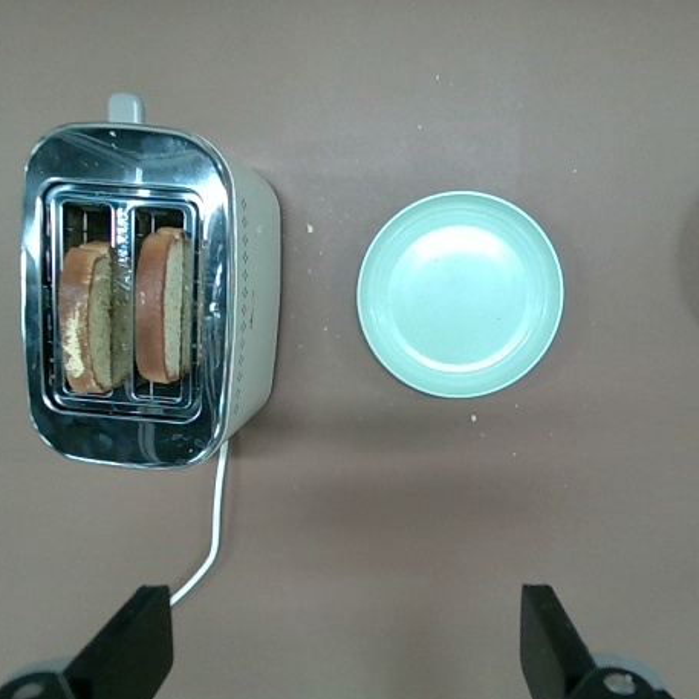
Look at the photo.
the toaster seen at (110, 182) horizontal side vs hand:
left
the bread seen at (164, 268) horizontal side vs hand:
left
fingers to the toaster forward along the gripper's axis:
10.2 inches
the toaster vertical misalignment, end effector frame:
up 6.8 inches
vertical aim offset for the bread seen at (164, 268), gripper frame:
up 4.3 inches
